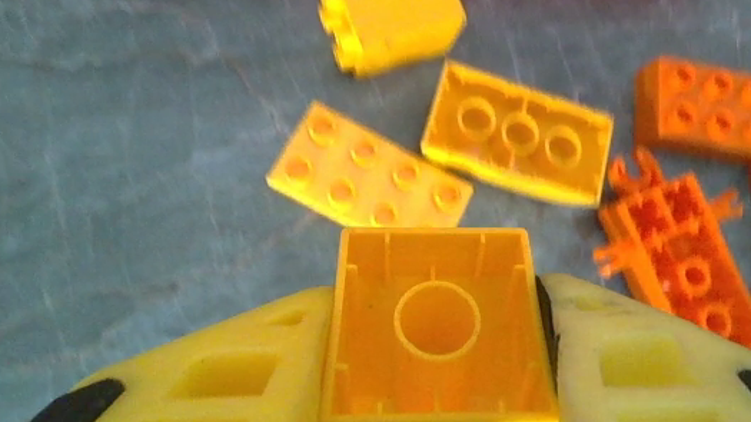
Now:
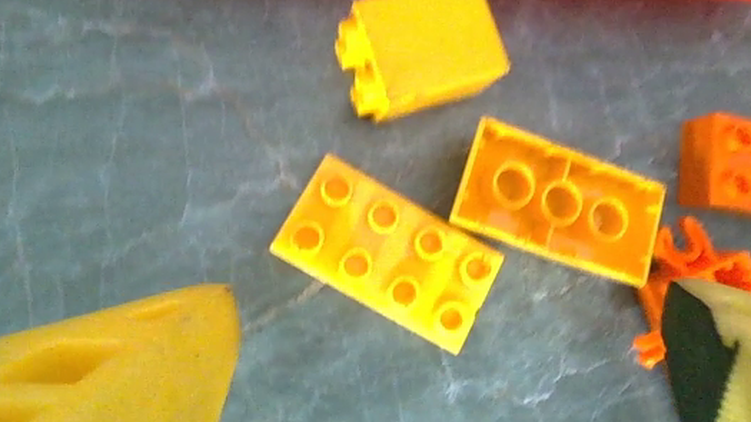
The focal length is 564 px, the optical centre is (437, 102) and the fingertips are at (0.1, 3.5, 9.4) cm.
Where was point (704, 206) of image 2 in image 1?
[655, 140]
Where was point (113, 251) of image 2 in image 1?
[133, 190]
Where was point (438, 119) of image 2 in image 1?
[412, 74]
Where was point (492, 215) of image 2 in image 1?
[459, 146]
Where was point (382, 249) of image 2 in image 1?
[364, 180]
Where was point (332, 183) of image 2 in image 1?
[319, 125]
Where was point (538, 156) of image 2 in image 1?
[498, 96]
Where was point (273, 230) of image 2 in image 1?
[269, 167]
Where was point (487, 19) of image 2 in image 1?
out of view
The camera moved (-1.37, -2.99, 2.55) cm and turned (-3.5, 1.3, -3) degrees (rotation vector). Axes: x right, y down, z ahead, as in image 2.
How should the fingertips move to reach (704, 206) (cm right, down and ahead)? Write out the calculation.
Match in image 1: (655, 140)
Lens distortion: small
Corrected for the turn = (655, 140) rotated by (3.5, -1.3, 3) degrees = (638, 116)
Shift in y = 116 - 206 = -90 px
Pixels from centre = 116 - 102 = 14 px
Depth = (focal length * move down - pixels from centre * move ahead) / shift = (564 * (-2.99) - 14 * 2.55) / (-90) = (-1686.36 - 35.7) / (-90) = -1722.06 / (-90) = 19.1 cm
Right of the camera = (x - centre x) * depth / focal length = (704 - 437) * 19.1 / 564 = 9.0 cm
Down from the camera = (y - centre y) * depth / focal length = (206 - 102) * 19.1 / 564 = 3.5 cm
Offset = (right, down, depth) - fingertips = (9.0, 3.5, 19.1) - (0.1, 3.5, 9.4) = (8.9, 0.0, 9.7) cm
Between the fingers? no
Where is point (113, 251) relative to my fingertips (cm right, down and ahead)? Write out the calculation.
Match in image 1: (133, 190)
Lens distortion: small
Corrected for the turn = (133, 190) rotated by (3.5, -1.3, 3) degrees = (115, 139)
Shift in y = 139 - 251 = -112 px
Pixels from centre = 139 - 102 = 37 px
Depth = (focal length * move down - pixels from centre * move ahead) / shift = (564 * (-2.99) - 37 * 2.55) / (-112) = (-1686.36 - 94.35) / (-112) = -1780.71 / (-112) = 15.9 cm
Right of the camera = (x - centre x) * depth / focal length = (113 - 437) * 15.9 / 564 = -9.1 cm
Down from the camera = (y - centre y) * depth / focal length = (251 - 102) * 15.9 / 564 = 4.2 cm
Offset = (right, down, depth) - fingertips = (-9.1, 4.2, 15.9) - (0.1, 3.5, 9.4) = (-9.2, 0.7, 6.5) cm
Between the fingers? no
